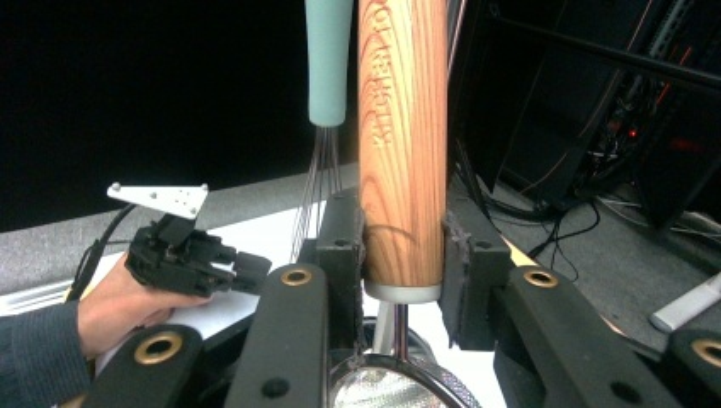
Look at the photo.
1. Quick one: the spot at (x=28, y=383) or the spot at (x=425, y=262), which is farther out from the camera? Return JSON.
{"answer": "spot at (x=28, y=383)"}
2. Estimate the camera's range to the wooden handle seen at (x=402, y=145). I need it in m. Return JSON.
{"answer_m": 0.088}
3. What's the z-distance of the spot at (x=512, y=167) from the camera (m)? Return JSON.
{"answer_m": 1.693}
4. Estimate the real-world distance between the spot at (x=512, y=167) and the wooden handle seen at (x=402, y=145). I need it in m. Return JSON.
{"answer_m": 1.754}
